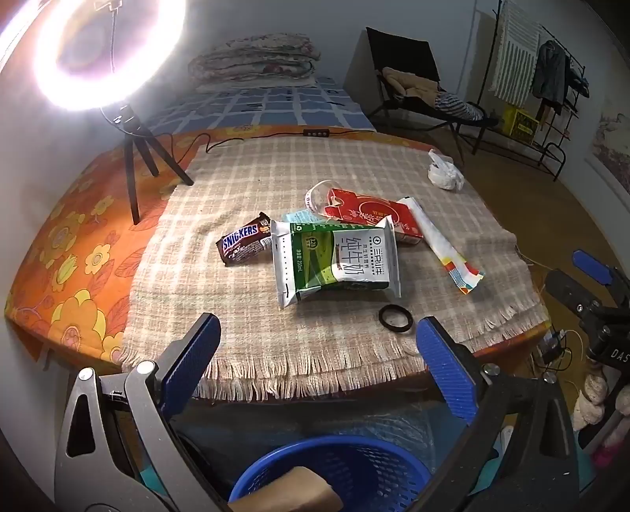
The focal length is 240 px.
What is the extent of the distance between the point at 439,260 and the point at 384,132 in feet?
4.738

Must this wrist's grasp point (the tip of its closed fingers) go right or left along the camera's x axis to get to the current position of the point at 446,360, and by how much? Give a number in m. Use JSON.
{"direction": "right", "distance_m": 0.050}

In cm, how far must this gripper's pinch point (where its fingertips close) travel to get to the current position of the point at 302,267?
13.0

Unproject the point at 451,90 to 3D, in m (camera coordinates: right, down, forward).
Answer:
(1.184, -1.387, 1.540)

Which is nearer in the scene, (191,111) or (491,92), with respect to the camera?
(191,111)

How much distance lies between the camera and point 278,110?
2.623 feet

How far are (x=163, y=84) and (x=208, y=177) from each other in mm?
1054

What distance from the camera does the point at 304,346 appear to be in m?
0.241

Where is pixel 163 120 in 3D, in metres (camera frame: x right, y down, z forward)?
(-0.642, -0.542, 0.768)

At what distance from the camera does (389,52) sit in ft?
3.966

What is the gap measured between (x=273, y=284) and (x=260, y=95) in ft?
3.464

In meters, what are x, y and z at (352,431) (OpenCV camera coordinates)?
(0.078, 0.387, 0.406)

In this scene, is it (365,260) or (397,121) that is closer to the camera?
(365,260)

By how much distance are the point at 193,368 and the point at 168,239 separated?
11.82 inches

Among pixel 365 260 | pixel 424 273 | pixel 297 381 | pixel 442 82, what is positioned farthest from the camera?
pixel 442 82

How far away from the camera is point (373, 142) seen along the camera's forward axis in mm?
565

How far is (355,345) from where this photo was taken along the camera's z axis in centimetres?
24.6

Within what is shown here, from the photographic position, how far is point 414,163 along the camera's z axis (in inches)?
21.05

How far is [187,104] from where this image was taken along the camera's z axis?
906 mm

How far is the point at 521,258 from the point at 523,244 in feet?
2.693

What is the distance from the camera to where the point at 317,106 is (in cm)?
84.4

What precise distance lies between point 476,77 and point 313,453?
259.4cm

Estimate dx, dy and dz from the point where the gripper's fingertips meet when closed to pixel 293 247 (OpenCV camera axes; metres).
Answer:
(-0.023, -0.037, 0.130)

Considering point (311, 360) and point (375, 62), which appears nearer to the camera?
point (311, 360)

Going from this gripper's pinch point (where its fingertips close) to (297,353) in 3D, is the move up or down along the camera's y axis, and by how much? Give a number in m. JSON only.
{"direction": "down", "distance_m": 0.073}

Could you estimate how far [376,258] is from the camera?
0.271 meters

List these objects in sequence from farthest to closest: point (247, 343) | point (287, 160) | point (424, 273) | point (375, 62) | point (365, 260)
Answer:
point (375, 62) → point (287, 160) → point (424, 273) → point (365, 260) → point (247, 343)
